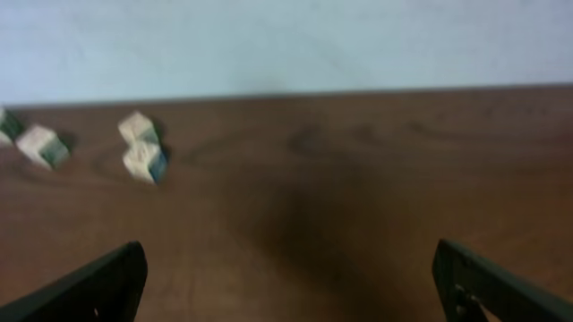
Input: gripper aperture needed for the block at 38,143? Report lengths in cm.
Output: 5.1 cm.
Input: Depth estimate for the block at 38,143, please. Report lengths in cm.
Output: 32.8 cm.
